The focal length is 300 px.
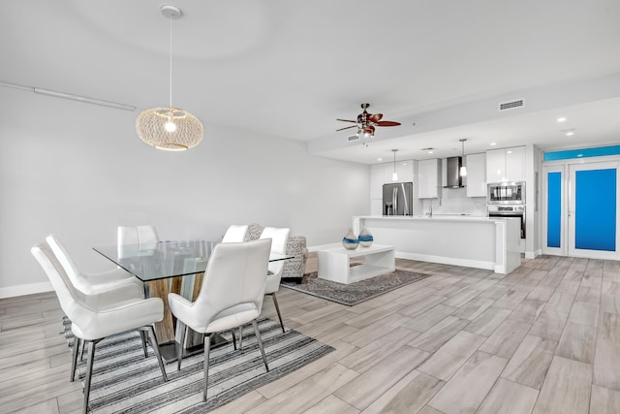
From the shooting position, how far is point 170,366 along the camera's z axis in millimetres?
2250

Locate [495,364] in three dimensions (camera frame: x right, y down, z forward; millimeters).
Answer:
(1387, 1173, 2256)

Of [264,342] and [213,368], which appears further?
[264,342]

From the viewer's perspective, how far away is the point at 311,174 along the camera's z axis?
7.61 m

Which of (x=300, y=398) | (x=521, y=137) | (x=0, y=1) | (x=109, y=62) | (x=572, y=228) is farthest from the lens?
(x=572, y=228)

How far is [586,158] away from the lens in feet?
21.6

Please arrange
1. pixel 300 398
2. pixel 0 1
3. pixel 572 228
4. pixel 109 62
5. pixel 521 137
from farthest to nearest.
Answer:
pixel 572 228
pixel 521 137
pixel 109 62
pixel 0 1
pixel 300 398

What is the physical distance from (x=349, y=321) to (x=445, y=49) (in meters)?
2.95

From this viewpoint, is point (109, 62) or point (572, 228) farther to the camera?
point (572, 228)

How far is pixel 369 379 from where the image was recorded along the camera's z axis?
6.75ft

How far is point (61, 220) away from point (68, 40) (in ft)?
8.26

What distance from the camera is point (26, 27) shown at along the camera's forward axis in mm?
2695

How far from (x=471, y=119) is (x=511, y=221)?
193cm

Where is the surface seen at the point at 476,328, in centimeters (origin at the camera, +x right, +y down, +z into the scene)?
(160, 117, 290)

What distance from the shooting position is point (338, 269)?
180 inches

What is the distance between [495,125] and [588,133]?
6.89 ft

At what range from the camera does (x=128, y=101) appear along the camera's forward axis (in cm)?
458

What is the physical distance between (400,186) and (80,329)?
7912 millimetres

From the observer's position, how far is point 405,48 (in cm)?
309

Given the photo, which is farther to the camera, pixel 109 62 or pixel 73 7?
pixel 109 62

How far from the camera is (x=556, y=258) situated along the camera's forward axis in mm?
6492

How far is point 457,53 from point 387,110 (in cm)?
189

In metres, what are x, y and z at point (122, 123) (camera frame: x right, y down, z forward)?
(-2.95, -1.31, 4.75)
